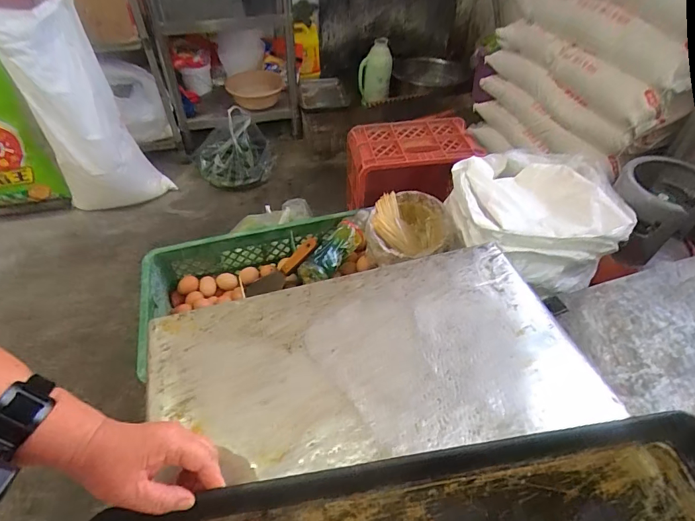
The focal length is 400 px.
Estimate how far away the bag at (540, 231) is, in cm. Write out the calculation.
Edges: (453, 165), (599, 262)
Actual size ~ 37.4 cm
Apparent size = sqrt((599 - 453)**2 + (262 - 165)**2) = 175 px
Depth = focal length * actual size / apparent size = 400 * 37.4 / 175 = 85.5 cm
